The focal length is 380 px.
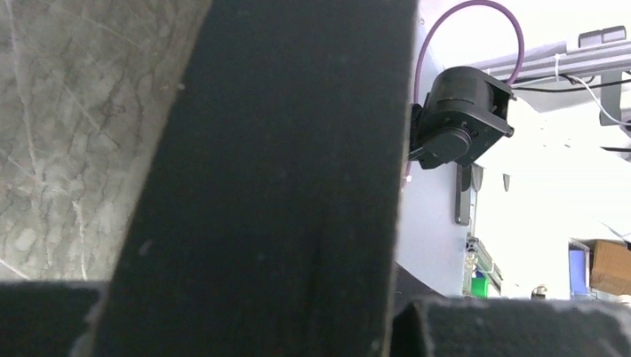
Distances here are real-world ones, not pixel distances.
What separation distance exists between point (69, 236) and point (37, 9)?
0.111 m

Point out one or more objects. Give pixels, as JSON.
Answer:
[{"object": "black frame bar", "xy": [275, 182]}]

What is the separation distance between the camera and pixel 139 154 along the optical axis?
22.5 centimetres

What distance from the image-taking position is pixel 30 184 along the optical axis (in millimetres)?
183

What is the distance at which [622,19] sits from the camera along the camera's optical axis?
21.58 inches

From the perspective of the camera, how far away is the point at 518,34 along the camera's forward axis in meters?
0.469

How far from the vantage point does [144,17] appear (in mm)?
231

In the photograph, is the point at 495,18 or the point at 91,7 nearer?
the point at 91,7

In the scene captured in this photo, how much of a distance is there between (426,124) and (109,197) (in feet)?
0.871

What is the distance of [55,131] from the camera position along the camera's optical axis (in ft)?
0.629

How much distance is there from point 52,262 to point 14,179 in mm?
43

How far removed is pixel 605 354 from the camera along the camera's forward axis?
1.17 inches

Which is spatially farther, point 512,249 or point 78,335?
point 512,249

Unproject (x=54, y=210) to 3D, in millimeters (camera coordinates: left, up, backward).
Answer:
(127, -16, -190)

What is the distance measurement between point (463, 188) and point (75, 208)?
686 mm

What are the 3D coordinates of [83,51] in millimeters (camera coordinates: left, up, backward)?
(121, 66, -203)

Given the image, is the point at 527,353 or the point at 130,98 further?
the point at 130,98

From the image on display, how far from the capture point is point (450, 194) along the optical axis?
2.318 ft
